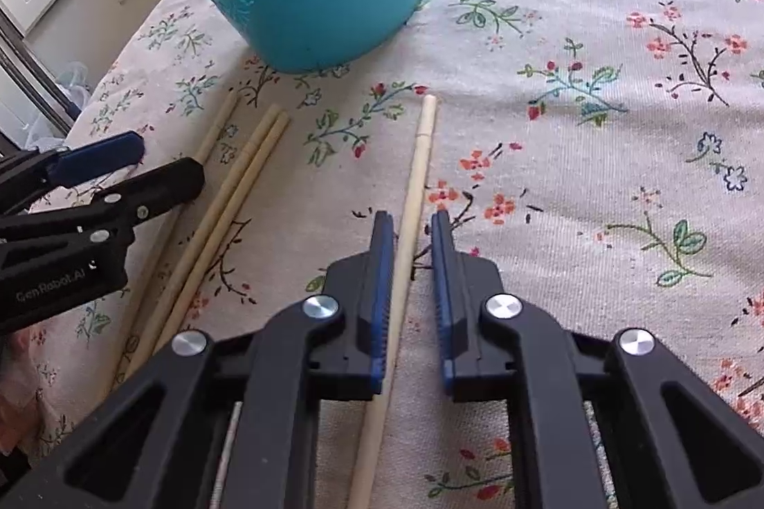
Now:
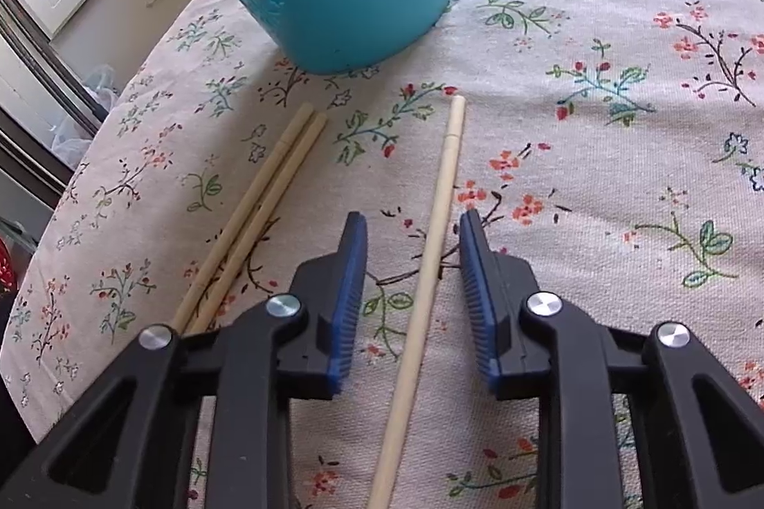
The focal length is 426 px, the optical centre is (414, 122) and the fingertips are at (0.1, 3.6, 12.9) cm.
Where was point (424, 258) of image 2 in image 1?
[397, 259]
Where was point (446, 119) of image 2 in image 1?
[417, 119]
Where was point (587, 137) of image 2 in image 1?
[560, 137]
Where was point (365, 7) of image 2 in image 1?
[335, 5]
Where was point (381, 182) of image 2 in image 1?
[353, 182]
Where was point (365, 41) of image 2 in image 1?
[335, 39]
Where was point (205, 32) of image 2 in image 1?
[176, 30]
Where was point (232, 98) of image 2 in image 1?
[203, 97]
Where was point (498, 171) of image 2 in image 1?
[469, 171]
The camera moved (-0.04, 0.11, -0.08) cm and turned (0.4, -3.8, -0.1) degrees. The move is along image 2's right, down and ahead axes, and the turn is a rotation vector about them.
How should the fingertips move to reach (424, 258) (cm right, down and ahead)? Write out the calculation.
Same point in image 1: (397, 259)
Lens distortion: small
Without the rotation = (397, 259) rotated by (-0.4, 3.8, 0.1) degrees = (425, 262)
Shift in y = 262 − 258 = 4 px, too small to triangulate
Depth by eye ≈ 12.8 cm
Right of the camera = (x − centre x) × depth ÷ focal length = (424 − 414) × 12.8 ÷ 426 = 0.3 cm
Down from the camera = (y − centre y) × depth ÷ focal length = (258 − 122) × 12.8 ÷ 426 = 4.1 cm
From the fingertips = (right, down, depth) − fingertips = (0.3, 4.1, 12.8) − (0.1, 3.6, 12.9) = (0.2, 0.5, -0.1) cm
Between the fingers? yes
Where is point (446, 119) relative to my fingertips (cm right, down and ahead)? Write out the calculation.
Same point in image 1: (417, 119)
Lens distortion: small
Without the rotation = (417, 119) rotated by (-0.4, 3.8, 0.1) degrees = (445, 122)
Shift in y = 122 − 119 = 3 px, too small to triangulate
Depth by eye ≈ 16.2 cm
Right of the camera = (x − centre x) × depth ÷ focal length = (446 − 414) × 16.2 ÷ 426 = 1.2 cm
Down from the camera = (y − centre y) × depth ÷ focal length = (119 − 122) × 16.2 ÷ 426 = -0.1 cm
From the fingertips = (right, down, depth) − fingertips = (1.2, -0.1, 16.2) − (0.1, 3.6, 12.9) = (1.1, -3.7, 3.3) cm
Between the fingers? no
